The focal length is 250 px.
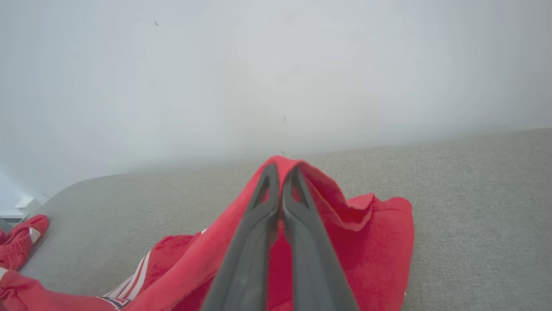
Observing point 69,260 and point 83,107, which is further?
point 83,107

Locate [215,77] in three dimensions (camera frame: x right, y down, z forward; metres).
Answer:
(-0.126, -0.167, 0.539)

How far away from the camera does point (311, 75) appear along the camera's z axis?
0.491 m

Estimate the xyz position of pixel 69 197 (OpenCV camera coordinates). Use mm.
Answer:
(-498, 102, 610)

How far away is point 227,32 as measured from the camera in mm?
479

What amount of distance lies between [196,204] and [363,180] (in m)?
0.263

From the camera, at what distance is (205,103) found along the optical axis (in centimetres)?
58.1

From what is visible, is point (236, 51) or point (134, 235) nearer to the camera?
point (134, 235)

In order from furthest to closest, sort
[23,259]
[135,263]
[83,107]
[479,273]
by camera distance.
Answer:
[83,107] > [23,259] > [135,263] > [479,273]

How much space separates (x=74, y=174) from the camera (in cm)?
86.5

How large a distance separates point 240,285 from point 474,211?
299mm

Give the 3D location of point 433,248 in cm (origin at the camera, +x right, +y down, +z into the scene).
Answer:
(15.9, 9.3, 23.5)

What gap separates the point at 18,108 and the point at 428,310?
1.065 metres

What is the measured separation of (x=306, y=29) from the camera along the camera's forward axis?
17.55 inches

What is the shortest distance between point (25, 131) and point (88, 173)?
21.6 cm

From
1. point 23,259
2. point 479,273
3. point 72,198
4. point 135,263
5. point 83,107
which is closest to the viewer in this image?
point 479,273

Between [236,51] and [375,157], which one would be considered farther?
[236,51]

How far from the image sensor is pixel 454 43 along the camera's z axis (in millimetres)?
403

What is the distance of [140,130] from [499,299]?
0.757 metres

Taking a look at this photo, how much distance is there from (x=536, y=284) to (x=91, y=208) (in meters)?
0.684

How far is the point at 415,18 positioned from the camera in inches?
15.65

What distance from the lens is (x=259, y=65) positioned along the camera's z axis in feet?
1.650

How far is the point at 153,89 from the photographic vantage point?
0.593m
